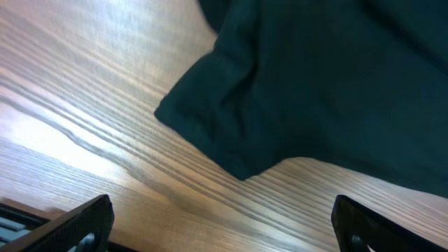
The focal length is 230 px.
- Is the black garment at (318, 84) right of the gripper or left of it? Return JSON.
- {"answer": "right"}
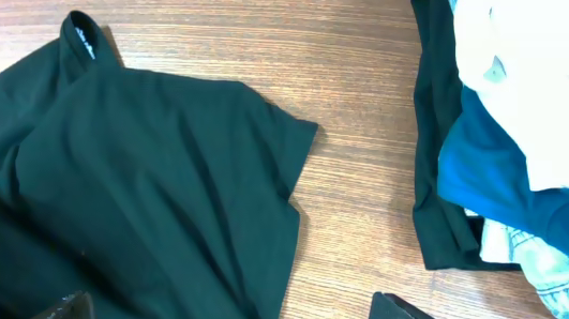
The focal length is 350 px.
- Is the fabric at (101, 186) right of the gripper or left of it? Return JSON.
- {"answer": "left"}
